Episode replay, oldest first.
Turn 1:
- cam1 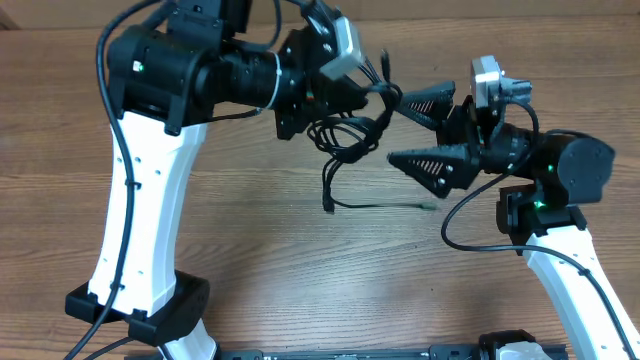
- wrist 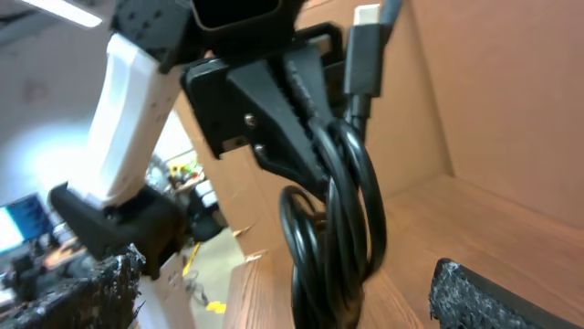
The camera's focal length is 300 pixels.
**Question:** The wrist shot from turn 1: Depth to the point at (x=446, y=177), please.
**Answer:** 100.3 cm

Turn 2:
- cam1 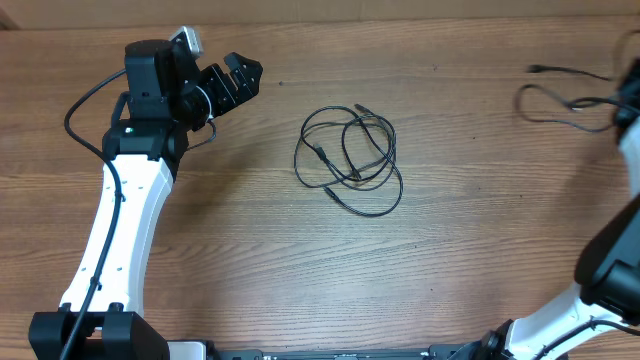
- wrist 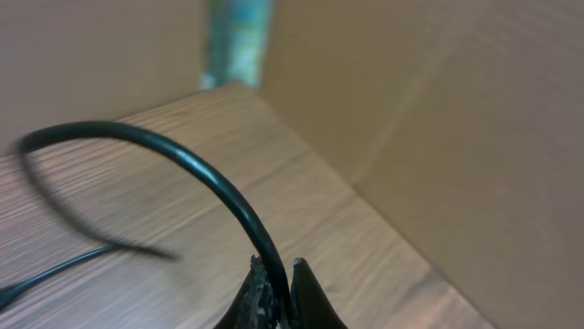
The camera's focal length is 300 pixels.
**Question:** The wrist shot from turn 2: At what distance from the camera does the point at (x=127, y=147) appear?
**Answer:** 35.6 cm

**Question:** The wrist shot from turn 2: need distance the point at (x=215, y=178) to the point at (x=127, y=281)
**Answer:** 25.4 cm

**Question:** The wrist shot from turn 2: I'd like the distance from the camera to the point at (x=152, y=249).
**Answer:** 29.0 cm

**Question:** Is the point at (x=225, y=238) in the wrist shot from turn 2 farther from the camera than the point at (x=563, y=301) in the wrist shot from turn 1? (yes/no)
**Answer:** No

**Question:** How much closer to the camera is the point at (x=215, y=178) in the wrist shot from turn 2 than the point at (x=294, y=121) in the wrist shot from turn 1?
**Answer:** 6.4 cm

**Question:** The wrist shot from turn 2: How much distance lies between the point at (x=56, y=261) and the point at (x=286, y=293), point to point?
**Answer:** 29.0 cm

